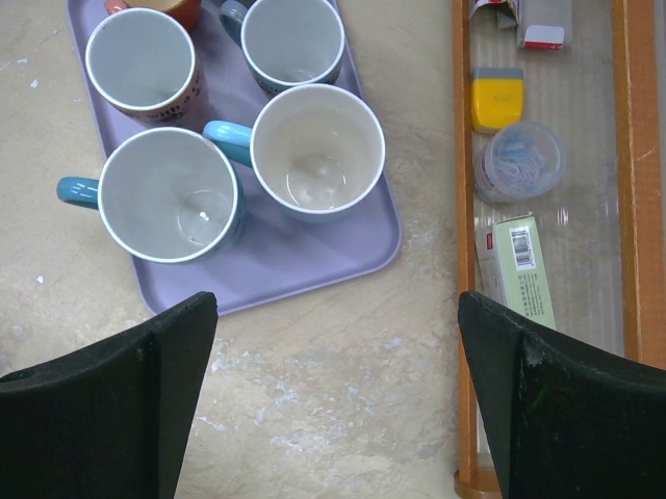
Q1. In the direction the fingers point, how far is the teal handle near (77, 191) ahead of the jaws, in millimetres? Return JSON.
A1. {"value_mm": 106}

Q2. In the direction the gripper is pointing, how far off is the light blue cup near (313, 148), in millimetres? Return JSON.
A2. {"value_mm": 193}

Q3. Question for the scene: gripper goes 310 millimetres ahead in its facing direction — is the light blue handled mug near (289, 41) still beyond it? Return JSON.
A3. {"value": false}

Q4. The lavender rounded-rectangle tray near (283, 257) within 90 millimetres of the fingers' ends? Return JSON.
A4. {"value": false}

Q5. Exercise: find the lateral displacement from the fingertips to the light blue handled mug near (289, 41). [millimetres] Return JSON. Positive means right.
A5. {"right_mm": -37}

